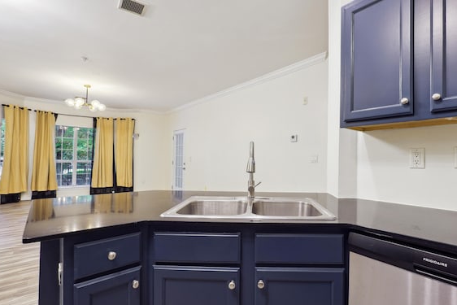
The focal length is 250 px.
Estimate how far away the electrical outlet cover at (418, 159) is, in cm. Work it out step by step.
Edge pixels: (417, 148), (417, 168)
Real size ≈ 12.2 cm
Size in pixels = 168 − 148 = 20 px
Distance from the camera = focal length × real size ÷ size in pixels = 250 × 12.2 ÷ 20 = 152.5 cm
